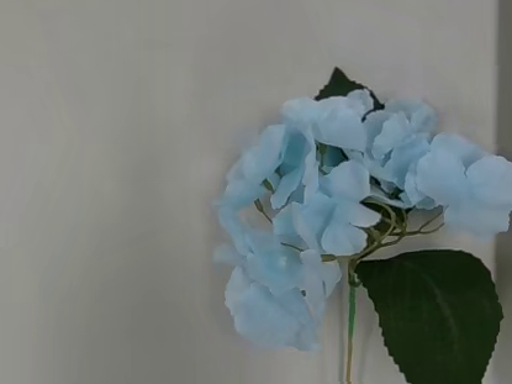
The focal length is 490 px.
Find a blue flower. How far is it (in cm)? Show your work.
Location: (470, 189)
Endpoints: (418, 163), (511, 210)
Apparent size = sqrt((511 - 418)^2 + (210 - 163)^2) = 104 px
Actual size ≈ 5.8 cm
Depth = focal length * actual size / apparent size = 490 * 5.8 / 104 = 27.3 cm
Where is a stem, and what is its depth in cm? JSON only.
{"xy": [347, 362], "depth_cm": 34.7}
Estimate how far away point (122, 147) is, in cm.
34.4
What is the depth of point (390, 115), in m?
0.27
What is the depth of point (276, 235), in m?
0.27
